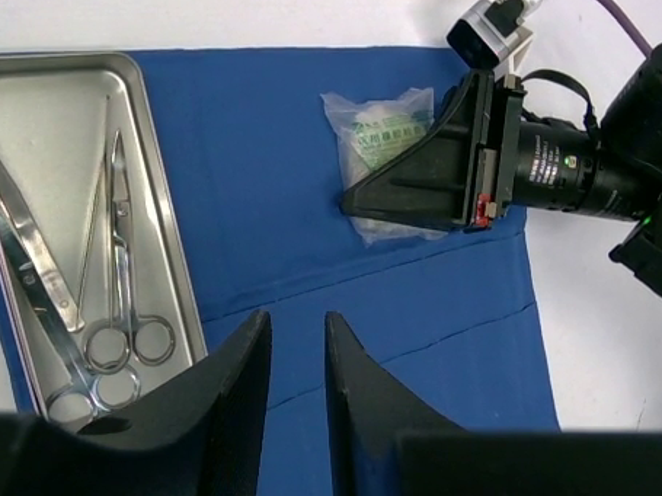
Sideways move to line up with the royal-blue cloth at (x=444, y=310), please. A rough figure will do.
right: 10 centimetres
Estimate depth: the royal-blue cloth. A rough figure will do.
45 centimetres
